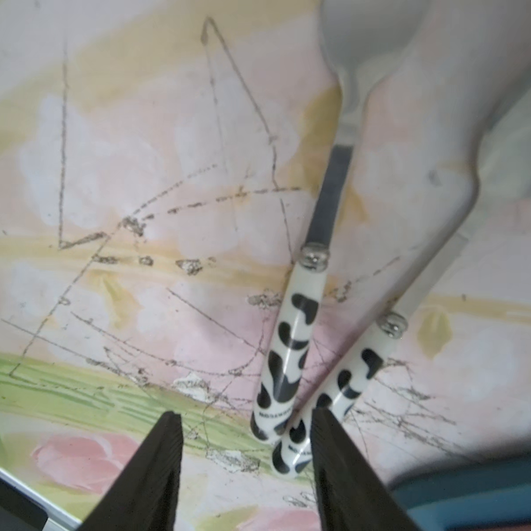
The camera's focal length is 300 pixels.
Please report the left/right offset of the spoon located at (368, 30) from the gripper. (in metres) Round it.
0.03 m to the right or so.
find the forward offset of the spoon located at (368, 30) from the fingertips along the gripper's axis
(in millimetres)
I'd say 20 mm.
